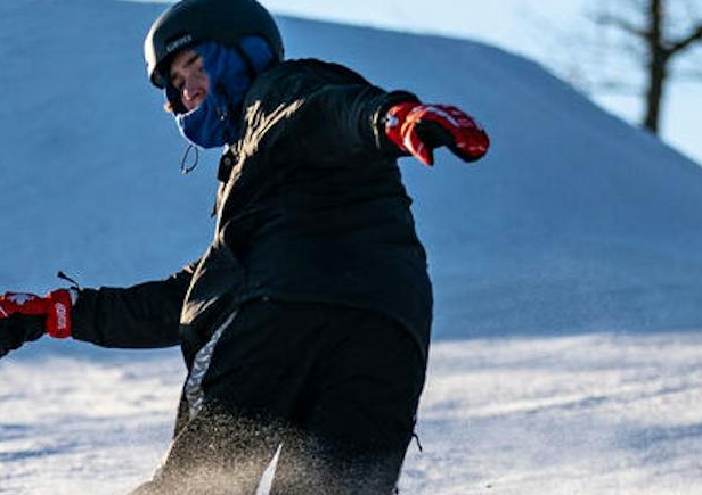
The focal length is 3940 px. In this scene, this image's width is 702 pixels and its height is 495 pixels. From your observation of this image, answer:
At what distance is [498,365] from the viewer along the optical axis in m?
21.0

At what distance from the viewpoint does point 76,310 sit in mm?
7996

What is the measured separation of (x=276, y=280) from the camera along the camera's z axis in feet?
22.6

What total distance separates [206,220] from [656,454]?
13.6m

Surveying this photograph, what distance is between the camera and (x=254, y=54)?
740 cm

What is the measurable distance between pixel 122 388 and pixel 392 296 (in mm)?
14073

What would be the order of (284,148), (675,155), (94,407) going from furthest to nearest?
(675,155)
(94,407)
(284,148)

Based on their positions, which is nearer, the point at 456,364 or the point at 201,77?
the point at 201,77

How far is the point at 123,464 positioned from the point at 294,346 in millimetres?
8640

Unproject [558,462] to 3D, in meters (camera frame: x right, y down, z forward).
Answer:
(0.78, 0.81, 14.80)

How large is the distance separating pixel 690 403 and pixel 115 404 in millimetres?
3454

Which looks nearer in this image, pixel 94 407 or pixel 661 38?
pixel 94 407

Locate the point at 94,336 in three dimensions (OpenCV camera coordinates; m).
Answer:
(-0.52, 0.18, 8.00)

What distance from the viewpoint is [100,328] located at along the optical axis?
313 inches

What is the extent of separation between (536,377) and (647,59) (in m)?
37.3

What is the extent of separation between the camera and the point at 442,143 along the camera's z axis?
602cm

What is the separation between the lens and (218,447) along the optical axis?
6916 millimetres

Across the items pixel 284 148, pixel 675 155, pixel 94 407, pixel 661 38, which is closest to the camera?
pixel 284 148

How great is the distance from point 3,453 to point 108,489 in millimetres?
2465

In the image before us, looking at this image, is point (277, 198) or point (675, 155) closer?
point (277, 198)

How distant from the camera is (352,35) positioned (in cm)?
3781

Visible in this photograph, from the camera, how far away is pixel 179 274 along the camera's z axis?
7.94 metres

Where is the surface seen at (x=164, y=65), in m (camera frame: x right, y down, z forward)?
(-0.36, -0.35, 7.52)
